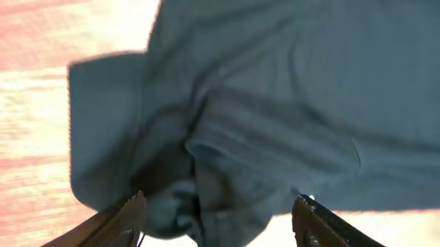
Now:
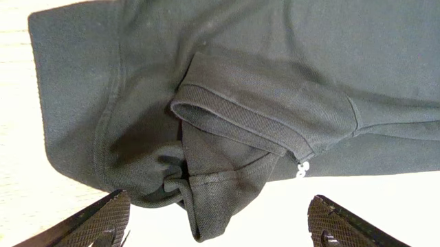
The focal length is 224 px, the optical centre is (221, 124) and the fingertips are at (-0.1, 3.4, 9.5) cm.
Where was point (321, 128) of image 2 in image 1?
[325, 167]
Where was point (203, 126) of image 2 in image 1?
[214, 163]
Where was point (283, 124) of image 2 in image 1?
[288, 163]
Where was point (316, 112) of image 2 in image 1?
[320, 152]
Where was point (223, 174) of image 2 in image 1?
[232, 210]
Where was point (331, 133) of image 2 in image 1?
[334, 171]
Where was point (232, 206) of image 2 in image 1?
[239, 241]
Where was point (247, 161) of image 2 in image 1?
[254, 198]
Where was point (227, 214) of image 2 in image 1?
out of view
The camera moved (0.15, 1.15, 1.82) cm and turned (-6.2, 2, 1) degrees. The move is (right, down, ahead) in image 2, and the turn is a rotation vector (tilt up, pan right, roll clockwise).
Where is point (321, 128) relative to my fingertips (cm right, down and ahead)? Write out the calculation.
Match in image 1: (325, 167)
Lens distortion: small
With the camera's turn undone = (325, 167) rotated by (6.2, -2, -1) degrees = (315, 140)
Disparity in y = 140 - 128 = 12 px
Pixels from centre = 140 - 124 = 16 px
Depth = (focal length × move down - pixels from centre × move ahead) / disparity = (224 × 1.15 - 16 × 1.82) / 12 = (257.6 - 29.12) / 12 = 228.48 / 12 = 19.0 cm
Right of the camera = (x - centre x) × depth / focal length = (321 - 221) × 19.0 / 224 = 8.5 cm
Down from the camera = (y - centre y) × depth / focal length = (128 - 124) × 19.0 / 224 = 0.3 cm
From the fingertips = (right, down, depth) - fingertips = (8.5, 0.3, 19.0) - (-0.1, 3.4, 9.5) = (8.6, -3.1, 9.5) cm
Would closing now pinch that exact spot? no
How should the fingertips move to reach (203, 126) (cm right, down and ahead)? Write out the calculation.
Match in image 1: (214, 163)
Lens distortion: small
With the camera's turn undone = (214, 163) rotated by (6.2, -2, -1) degrees = (207, 139)
Disparity in y = 139 - 126 = 13 px
Pixels from centre = 139 - 124 = 15 px
Depth = (focal length × move down - pixels from centre × move ahead) / disparity = (224 × 1.15 - 15 × 1.82) / 13 = (257.6 - 27.3) / 13 = 230.3 / 13 = 17.7 cm
Right of the camera = (x - centre x) × depth / focal length = (203 - 221) × 17.7 / 224 = -1.4 cm
Down from the camera = (y - centre y) × depth / focal length = (126 - 124) × 17.7 / 224 = 0.2 cm
From the fingertips = (right, down, depth) - fingertips = (-1.4, 0.2, 17.7) - (-0.1, 3.4, 9.5) = (-1.3, -3.2, 8.2) cm
Would closing now pinch that exact spot? no
